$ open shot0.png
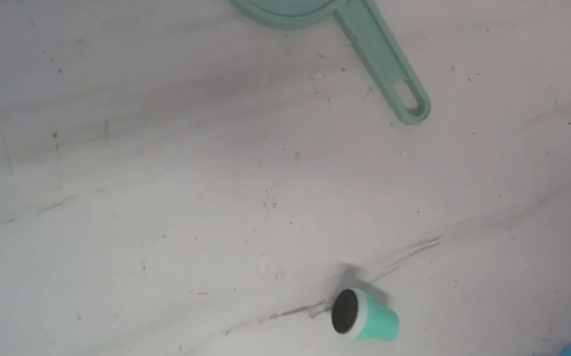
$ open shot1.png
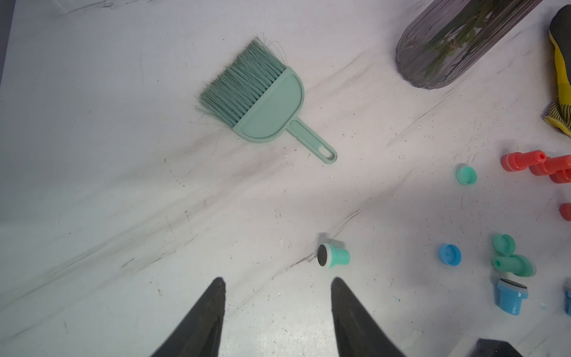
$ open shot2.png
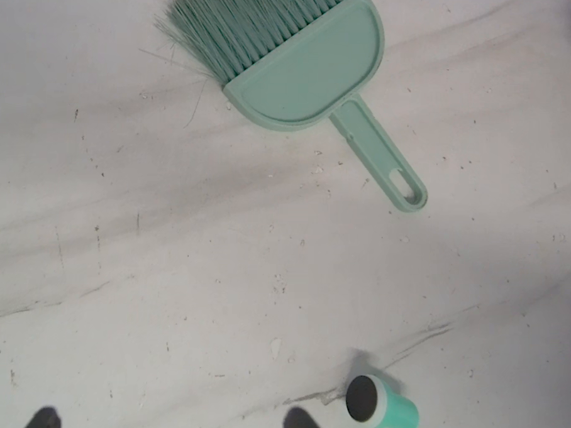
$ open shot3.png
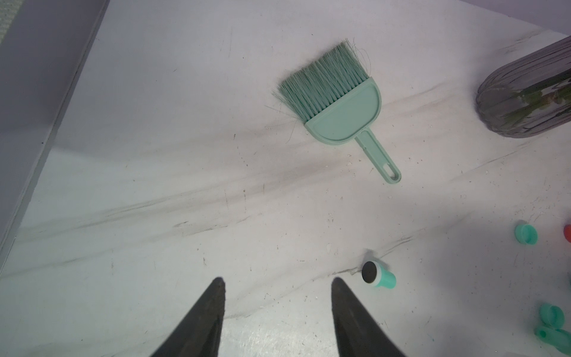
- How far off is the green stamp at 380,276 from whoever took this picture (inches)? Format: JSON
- {"estimate_in": 8.9}
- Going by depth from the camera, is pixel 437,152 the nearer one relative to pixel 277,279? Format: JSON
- {"estimate": false}
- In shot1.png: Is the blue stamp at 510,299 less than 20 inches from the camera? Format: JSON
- {"estimate": true}
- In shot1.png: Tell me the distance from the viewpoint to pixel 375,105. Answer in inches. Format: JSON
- {"estimate_in": 12.0}
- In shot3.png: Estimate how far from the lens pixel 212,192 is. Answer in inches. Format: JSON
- {"estimate_in": 9.7}
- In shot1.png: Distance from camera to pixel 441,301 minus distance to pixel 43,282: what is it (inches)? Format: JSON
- {"estimate_in": 1.6}
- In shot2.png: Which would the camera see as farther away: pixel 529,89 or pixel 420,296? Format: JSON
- {"estimate": "pixel 529,89"}
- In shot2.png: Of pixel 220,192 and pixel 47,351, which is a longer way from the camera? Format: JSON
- {"estimate": "pixel 220,192"}
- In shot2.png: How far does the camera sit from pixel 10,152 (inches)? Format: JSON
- {"estimate_in": 8.6}
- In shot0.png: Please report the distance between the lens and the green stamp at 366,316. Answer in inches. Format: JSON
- {"estimate_in": 8.0}
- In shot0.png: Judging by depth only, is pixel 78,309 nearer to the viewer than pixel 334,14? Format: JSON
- {"estimate": true}
